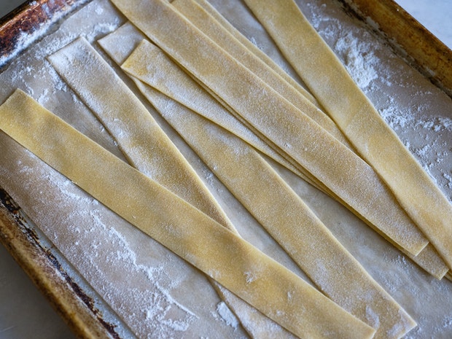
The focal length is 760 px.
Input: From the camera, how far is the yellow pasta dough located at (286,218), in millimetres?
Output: 571 millimetres, roughly.
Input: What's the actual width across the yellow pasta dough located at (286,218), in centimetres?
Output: I'd estimate 3.2 centimetres.
